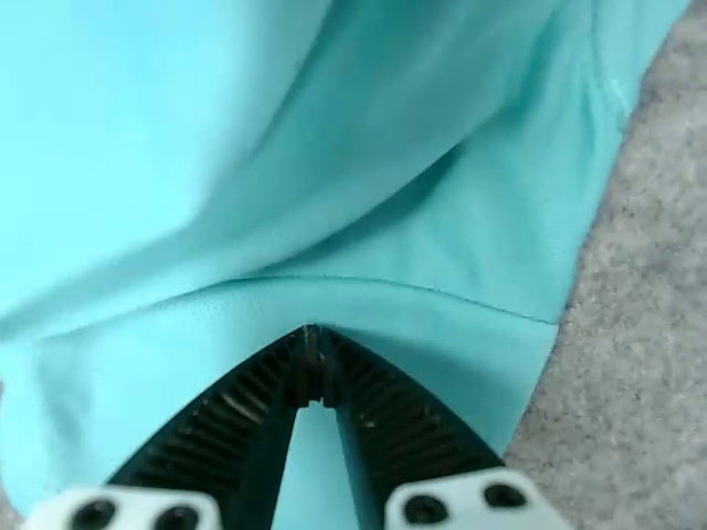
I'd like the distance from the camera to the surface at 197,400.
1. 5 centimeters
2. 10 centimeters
2
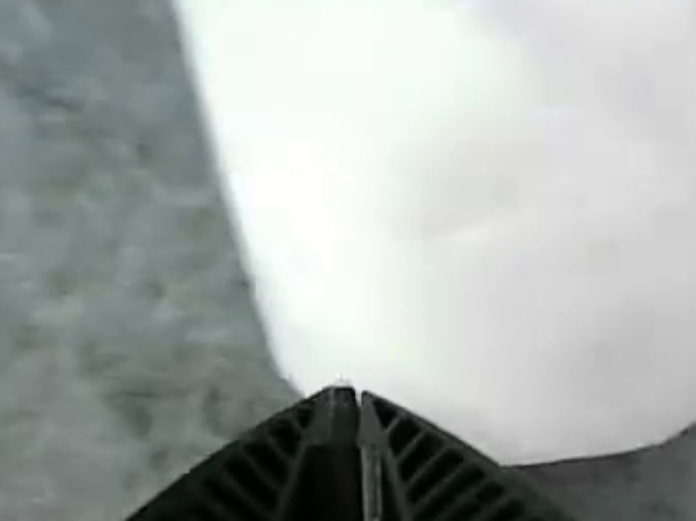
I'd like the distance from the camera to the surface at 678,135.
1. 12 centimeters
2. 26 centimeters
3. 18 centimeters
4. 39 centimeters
3
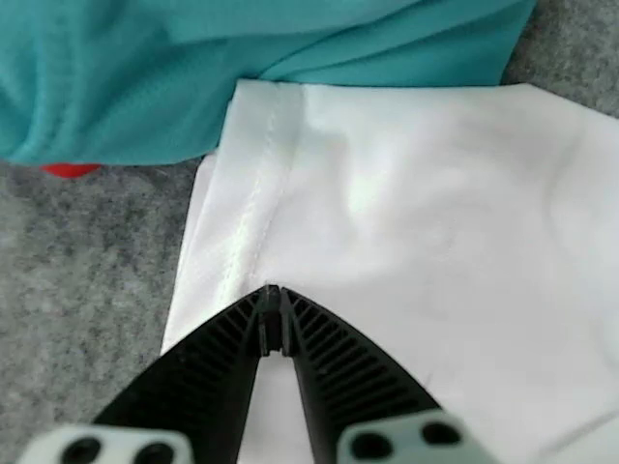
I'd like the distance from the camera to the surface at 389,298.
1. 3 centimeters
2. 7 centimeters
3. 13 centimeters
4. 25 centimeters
3
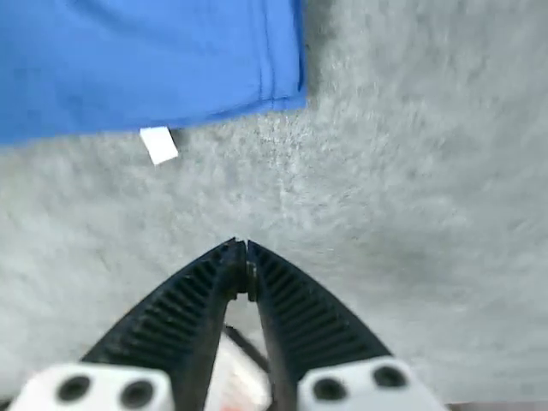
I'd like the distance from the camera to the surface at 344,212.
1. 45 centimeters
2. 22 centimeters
2
